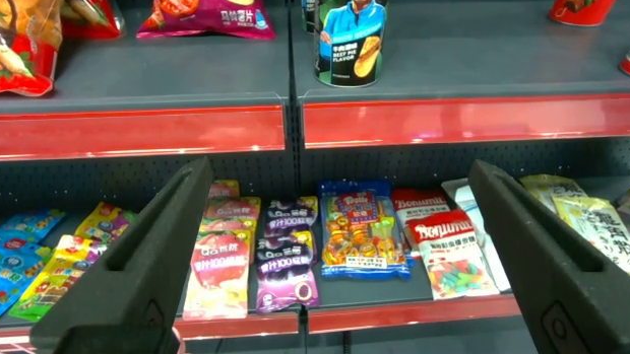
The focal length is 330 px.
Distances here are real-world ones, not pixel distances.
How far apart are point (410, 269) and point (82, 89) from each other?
57.1 centimetres

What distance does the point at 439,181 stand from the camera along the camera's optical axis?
803mm

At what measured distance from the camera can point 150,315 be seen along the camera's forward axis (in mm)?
77

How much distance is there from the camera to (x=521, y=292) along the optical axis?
94 mm

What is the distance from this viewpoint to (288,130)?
30.3cm

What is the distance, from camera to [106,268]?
0.08 metres

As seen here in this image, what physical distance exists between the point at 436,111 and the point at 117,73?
320mm

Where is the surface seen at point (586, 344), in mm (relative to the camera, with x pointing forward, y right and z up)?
(70, 59, -37)

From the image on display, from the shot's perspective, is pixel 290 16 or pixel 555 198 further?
pixel 555 198

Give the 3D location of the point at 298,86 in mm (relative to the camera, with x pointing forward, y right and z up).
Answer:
(313, -15, 85)

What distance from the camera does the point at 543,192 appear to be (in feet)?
2.51

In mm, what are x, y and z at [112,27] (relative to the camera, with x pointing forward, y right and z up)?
(423, -257, 190)

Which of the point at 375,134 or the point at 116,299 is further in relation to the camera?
the point at 375,134

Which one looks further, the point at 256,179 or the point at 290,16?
the point at 256,179

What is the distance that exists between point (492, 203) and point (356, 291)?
524 mm

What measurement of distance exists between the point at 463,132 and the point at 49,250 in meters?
0.82

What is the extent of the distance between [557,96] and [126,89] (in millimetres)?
399

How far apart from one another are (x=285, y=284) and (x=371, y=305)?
0.16 m

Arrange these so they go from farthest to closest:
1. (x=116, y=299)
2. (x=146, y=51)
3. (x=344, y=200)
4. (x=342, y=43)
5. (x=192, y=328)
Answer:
(x=344, y=200), (x=192, y=328), (x=146, y=51), (x=342, y=43), (x=116, y=299)

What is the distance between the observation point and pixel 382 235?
2.140 feet

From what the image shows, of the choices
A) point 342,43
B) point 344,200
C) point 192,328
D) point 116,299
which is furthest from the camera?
point 344,200

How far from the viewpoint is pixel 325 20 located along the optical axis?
0.28 m

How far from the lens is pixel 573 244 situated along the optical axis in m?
0.08
